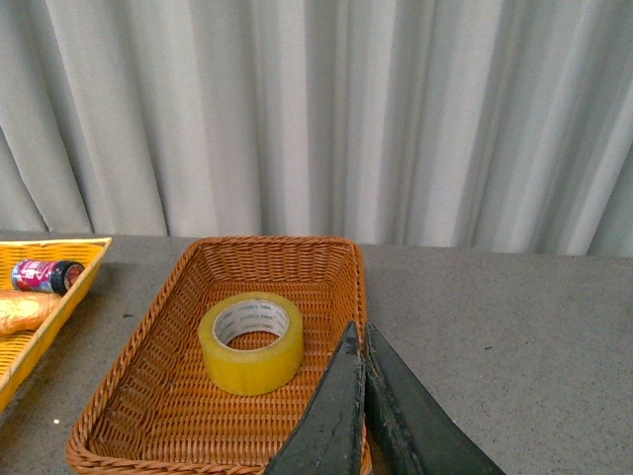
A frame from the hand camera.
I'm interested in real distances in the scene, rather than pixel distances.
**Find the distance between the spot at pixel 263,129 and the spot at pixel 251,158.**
approx. 5.1 centimetres

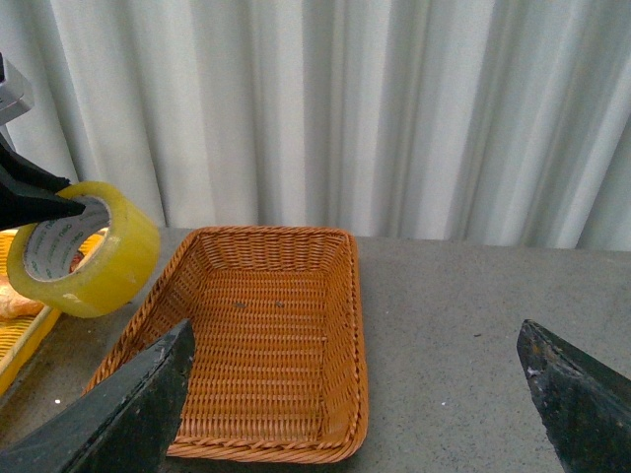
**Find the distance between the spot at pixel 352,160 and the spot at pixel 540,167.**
approx. 30.3 centimetres

